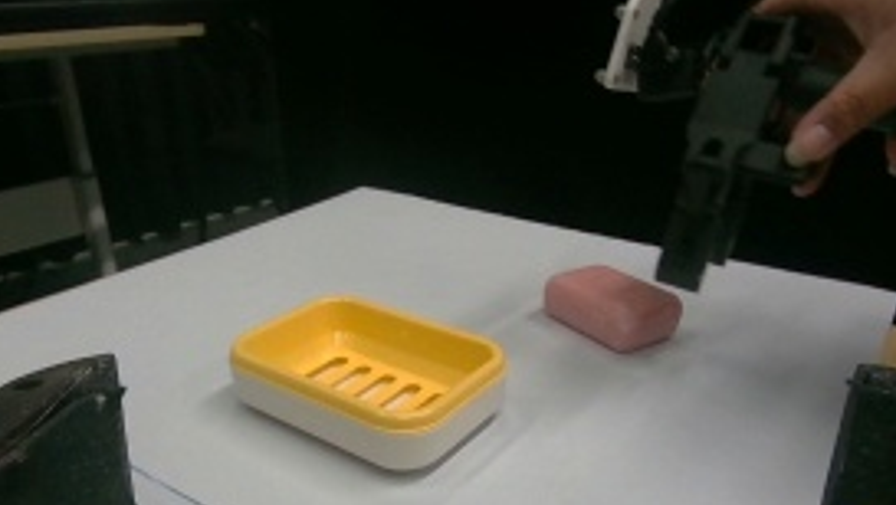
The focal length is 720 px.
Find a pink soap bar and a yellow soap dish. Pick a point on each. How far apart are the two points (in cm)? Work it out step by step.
Pink soap bar: at (621, 309), depth ≈ 43.0 cm
Yellow soap dish: at (369, 375), depth ≈ 39.7 cm
Difference in the image plane ≈ 15.5 cm
Depth difference = 43.0 - 39.7 = 3.3 cm
Total distance = √(difference in the image plane² + depth difference²) = √(15.5² + 3.3²) = 15.8 cm
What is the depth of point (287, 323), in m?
0.399
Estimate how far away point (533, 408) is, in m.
0.386
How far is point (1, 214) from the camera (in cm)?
173.7
